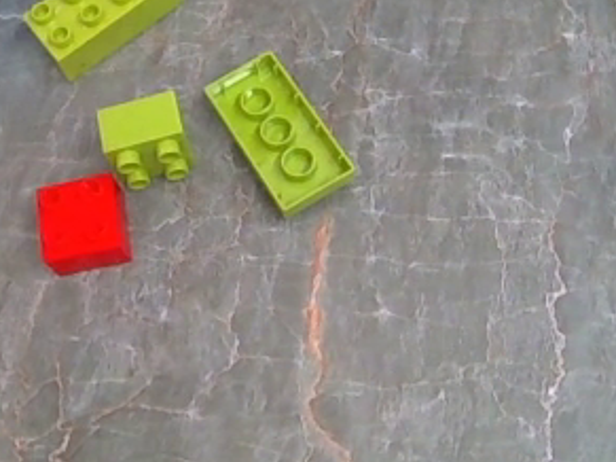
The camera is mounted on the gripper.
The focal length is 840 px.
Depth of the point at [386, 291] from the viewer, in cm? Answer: 31.8 centimetres
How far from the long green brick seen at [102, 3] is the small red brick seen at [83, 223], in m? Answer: 0.102 metres
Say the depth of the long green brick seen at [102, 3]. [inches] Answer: 13.6 inches
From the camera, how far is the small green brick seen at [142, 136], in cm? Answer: 31.0 centimetres
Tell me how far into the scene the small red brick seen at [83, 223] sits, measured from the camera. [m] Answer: 0.310 metres
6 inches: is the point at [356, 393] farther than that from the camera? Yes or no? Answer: Yes
